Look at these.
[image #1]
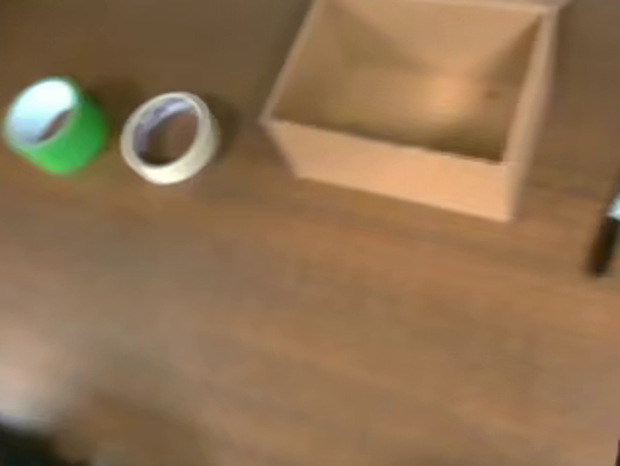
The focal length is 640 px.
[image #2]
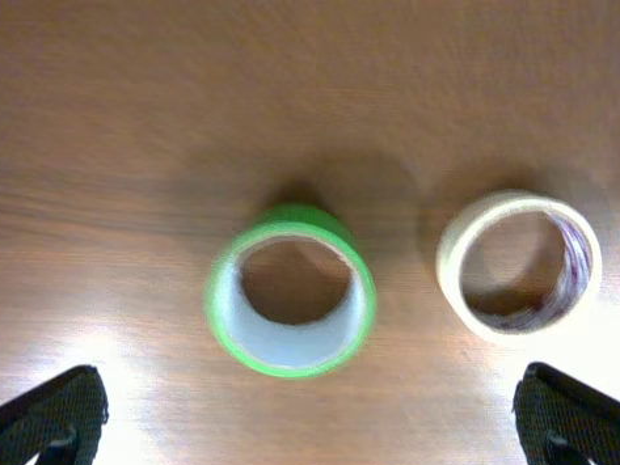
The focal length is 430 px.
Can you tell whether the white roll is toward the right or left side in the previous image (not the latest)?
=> left
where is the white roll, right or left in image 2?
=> right
